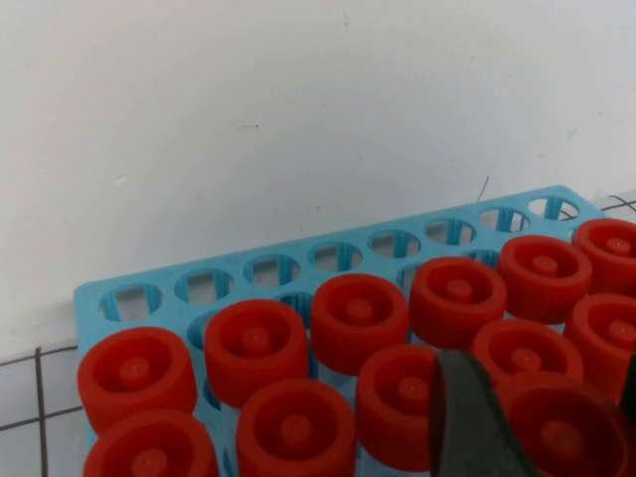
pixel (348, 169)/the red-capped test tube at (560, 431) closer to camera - The red-capped test tube at (560, 431)
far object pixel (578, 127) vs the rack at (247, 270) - Pixel (578, 127)
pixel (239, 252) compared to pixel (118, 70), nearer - Pixel (118, 70)
